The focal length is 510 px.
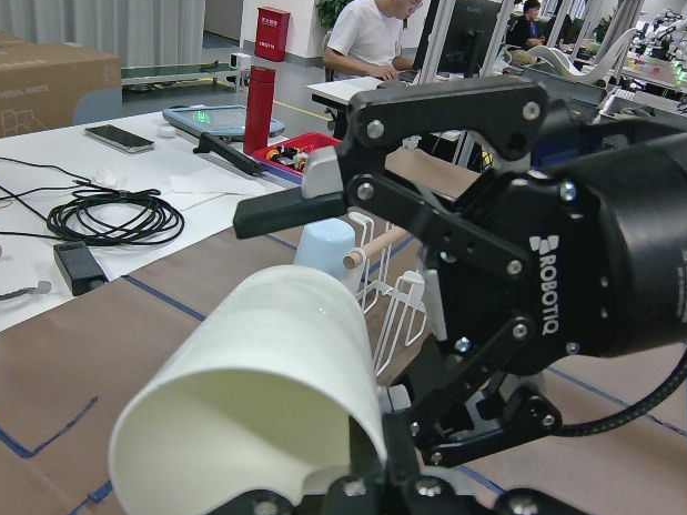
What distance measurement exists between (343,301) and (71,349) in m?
0.47

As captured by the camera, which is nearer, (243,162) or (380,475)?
(380,475)

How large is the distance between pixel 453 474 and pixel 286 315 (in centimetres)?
7.9

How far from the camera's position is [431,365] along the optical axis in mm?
202

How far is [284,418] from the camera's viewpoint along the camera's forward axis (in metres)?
0.20

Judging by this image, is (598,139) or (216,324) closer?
(216,324)

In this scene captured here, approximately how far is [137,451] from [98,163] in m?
1.11

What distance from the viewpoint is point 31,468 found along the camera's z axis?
1.416 ft

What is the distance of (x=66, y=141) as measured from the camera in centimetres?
120.3

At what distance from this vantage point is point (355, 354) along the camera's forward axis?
166mm

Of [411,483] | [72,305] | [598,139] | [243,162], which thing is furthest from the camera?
[243,162]

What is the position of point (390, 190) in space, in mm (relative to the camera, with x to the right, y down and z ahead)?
(15, -21, 162)

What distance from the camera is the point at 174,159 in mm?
1233

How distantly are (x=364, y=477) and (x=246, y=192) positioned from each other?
3.535 ft

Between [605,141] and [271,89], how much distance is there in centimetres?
116.1

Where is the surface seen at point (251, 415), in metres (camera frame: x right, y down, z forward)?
(-0.034, 0.059, 0.193)

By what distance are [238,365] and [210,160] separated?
47.51 inches

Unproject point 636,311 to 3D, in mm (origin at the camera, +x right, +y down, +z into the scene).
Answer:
(91, 17, 159)

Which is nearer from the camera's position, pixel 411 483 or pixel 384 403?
pixel 411 483

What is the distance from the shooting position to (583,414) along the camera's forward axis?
629 mm

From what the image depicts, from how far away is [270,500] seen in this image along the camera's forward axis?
4.19 inches

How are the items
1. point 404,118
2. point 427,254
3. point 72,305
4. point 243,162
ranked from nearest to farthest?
1. point 404,118
2. point 427,254
3. point 72,305
4. point 243,162

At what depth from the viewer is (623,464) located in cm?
57.1
